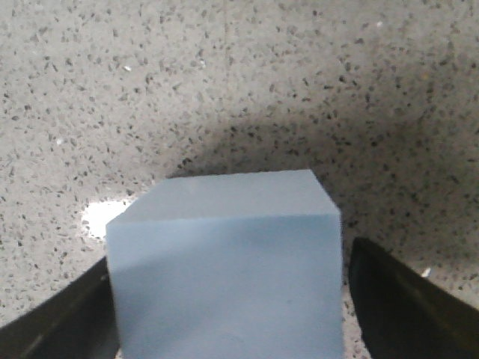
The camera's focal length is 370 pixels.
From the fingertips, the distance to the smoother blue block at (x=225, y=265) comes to 2.5 centimetres.
